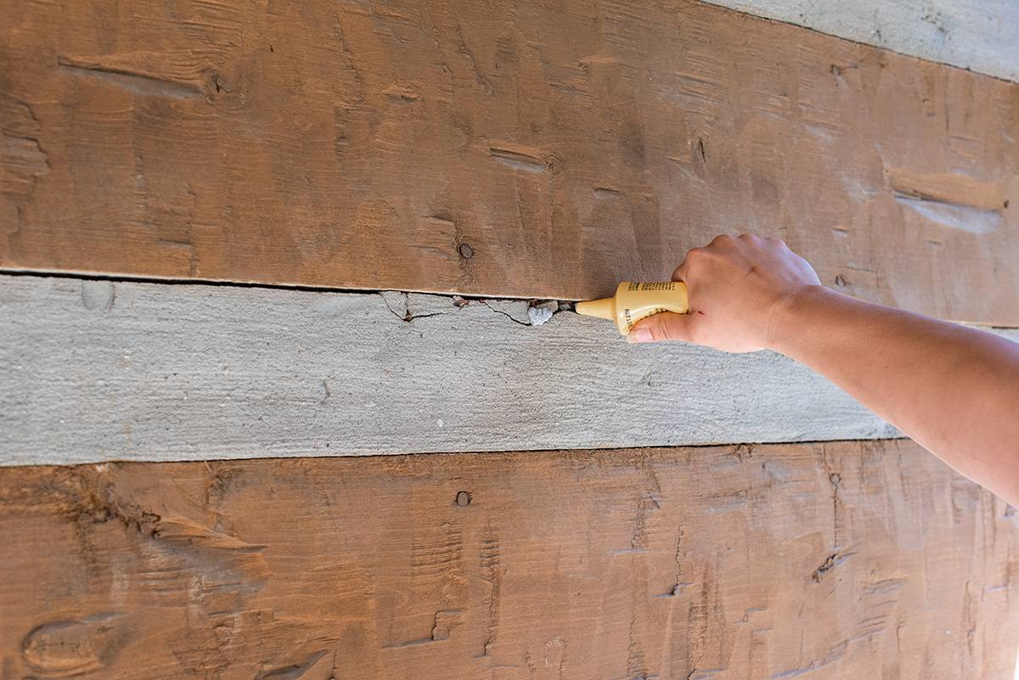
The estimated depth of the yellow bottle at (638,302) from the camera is 107 cm.
